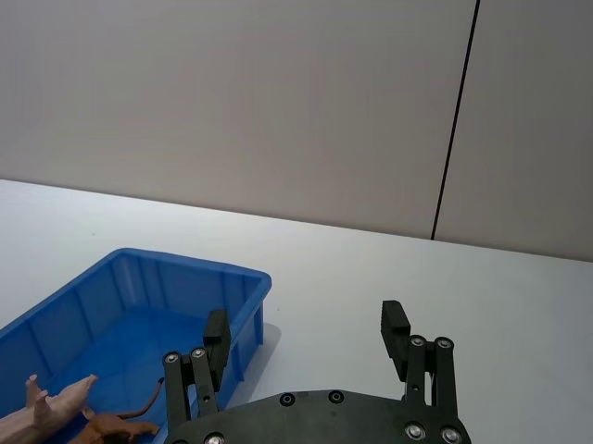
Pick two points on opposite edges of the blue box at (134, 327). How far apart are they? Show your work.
Physical size ≈ 15.6 cm
Edges: (131, 248), (138, 408)
Size in the image = √((138 - 131)² + (408 - 248)²) = 160 px
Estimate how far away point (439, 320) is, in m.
0.395
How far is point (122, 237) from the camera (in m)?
0.551
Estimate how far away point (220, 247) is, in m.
0.526
